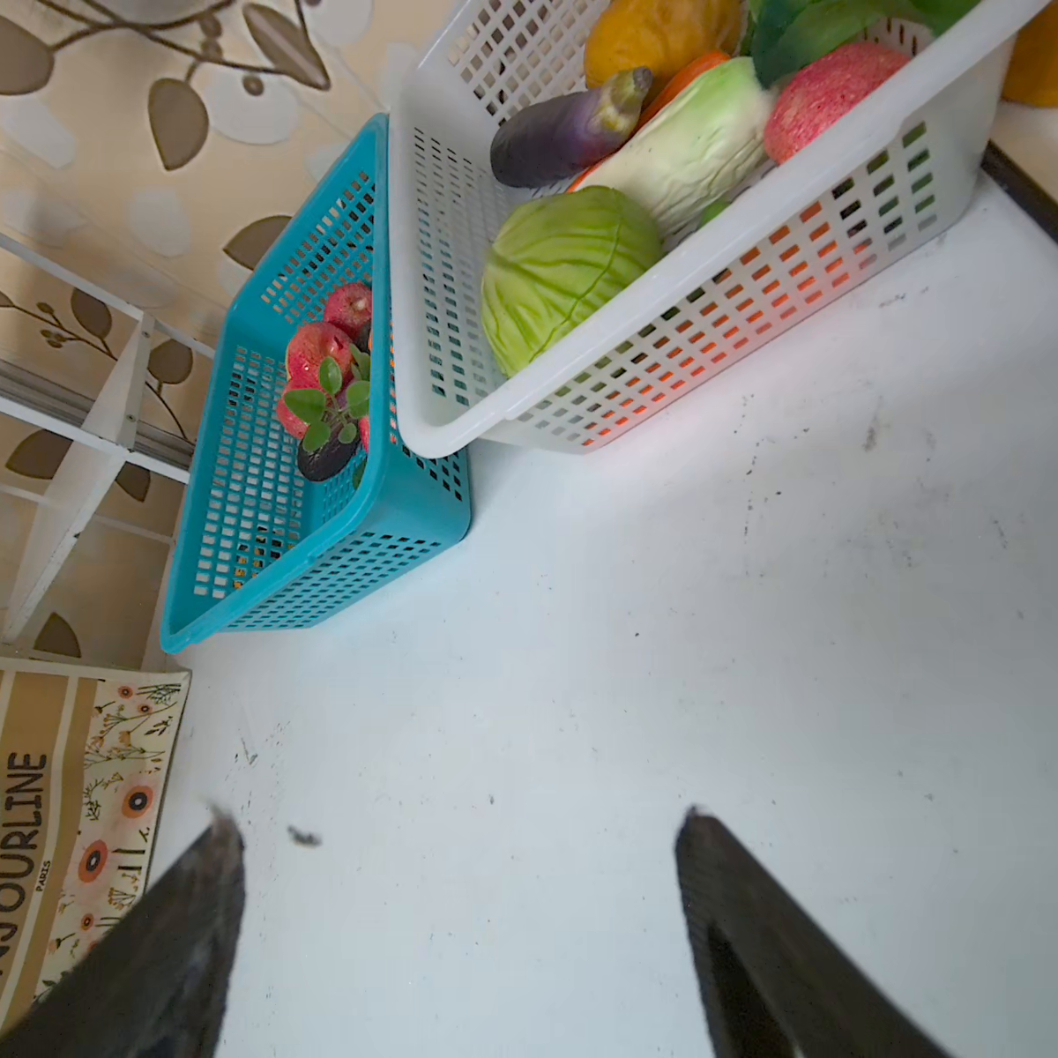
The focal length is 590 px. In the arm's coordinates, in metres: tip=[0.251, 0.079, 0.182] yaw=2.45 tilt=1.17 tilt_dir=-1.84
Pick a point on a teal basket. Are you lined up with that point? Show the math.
Teal basket: pixel (257, 538)
Where the gripper would land if it went straight down: (811, 870)
Gap right in the picture ≈ -0.360 m
Gap up in the picture ≈ 0.238 m
Picture right, in the arm's axes = (cos(yaw), sin(yaw)) = (cos(2.45), sin(2.45)) = (-0.770, 0.638)
Picture up, in the arm's axes = (-sin(yaw), cos(yaw)) = (-0.638, -0.770)
Move = gap right * picture right + gap up * picture up = -0.360 * (-0.770, 0.638) + 0.238 * (-0.638, -0.770) = (0.125, -0.413) m
New position = tip + move = (0.251, 0.079) + (0.125, -0.413) = (0.376, -0.334) m
Length of the move = sqrt(0.125^2 + (-0.413)^2) = 0.432 m
Lined up (within 0.02 m)? 0.432 >= 0.02, so no
